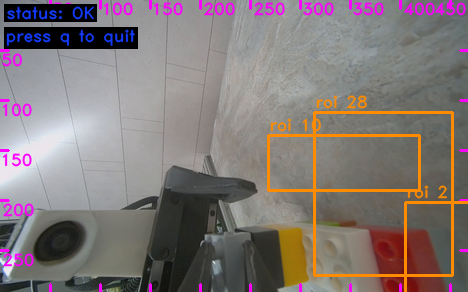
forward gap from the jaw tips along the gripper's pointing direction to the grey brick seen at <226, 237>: 0.4 inches
